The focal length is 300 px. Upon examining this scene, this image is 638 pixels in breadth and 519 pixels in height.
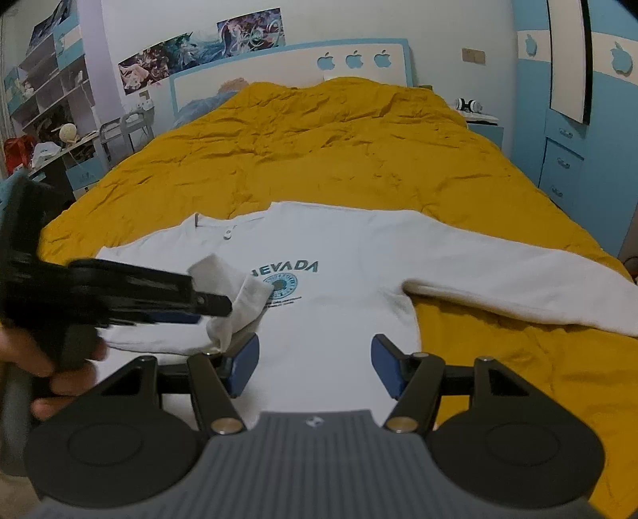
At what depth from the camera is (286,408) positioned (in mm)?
202

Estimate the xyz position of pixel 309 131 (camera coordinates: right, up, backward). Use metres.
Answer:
(-0.020, 0.466, -0.928)

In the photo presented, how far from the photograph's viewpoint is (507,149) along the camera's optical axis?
1.589 metres

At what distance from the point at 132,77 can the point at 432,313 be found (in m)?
2.383

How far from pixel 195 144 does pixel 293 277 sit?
104.3 cm

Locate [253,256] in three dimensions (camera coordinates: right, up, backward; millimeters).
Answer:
(-84, 19, -401)

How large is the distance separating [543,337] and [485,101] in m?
1.849

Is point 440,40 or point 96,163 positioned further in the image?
point 96,163

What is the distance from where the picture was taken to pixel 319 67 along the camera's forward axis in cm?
143.7

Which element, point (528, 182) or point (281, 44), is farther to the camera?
point (281, 44)

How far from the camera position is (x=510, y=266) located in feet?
0.948

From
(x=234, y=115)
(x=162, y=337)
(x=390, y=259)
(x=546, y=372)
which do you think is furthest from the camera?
(x=234, y=115)

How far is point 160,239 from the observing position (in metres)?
0.481

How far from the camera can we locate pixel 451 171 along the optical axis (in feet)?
1.891

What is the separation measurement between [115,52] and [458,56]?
7.725ft

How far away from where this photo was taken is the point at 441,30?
3.957 feet

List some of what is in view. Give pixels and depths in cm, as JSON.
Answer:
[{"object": "white sweatshirt", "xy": [339, 248], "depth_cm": 38.0}, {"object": "headboard", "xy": [287, 64], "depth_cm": 144.7}, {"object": "bed", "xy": [339, 152], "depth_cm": 75.1}]

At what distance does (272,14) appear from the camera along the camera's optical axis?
4.204 feet
